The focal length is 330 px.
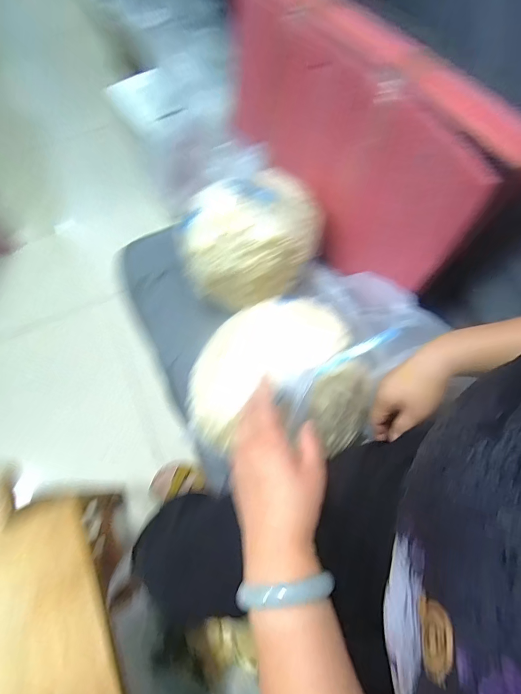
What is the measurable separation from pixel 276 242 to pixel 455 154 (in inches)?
8.89

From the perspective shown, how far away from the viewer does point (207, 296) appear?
1.759 ft

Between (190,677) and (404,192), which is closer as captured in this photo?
(404,192)

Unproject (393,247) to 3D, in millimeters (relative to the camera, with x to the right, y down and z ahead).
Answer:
(196, -146, 482)

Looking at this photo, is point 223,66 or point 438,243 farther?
point 223,66

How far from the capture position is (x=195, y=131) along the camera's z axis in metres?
0.712

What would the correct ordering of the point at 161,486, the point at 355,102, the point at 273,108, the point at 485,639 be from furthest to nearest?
1. the point at 161,486
2. the point at 273,108
3. the point at 355,102
4. the point at 485,639

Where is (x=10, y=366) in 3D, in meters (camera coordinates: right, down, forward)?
(-0.823, 0.064, 1.077)

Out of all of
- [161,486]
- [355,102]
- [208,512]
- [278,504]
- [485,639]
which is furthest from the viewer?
[161,486]

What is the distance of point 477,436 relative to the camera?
0.181 meters

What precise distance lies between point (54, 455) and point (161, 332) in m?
0.706

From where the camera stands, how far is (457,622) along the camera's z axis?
0.498ft

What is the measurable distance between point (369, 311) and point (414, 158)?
19.8 centimetres

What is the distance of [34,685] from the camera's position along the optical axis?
30.7 centimetres

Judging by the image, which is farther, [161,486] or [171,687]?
[161,486]

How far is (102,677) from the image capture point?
0.313 meters

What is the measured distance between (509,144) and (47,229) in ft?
4.931

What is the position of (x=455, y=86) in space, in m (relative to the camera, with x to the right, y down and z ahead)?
(0.225, -0.301, 0.378)

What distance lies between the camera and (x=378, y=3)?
1.519ft

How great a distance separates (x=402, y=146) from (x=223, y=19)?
509mm

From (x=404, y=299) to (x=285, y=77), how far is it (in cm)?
38.6

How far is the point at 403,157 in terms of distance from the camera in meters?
0.406

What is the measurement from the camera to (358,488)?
1.301ft
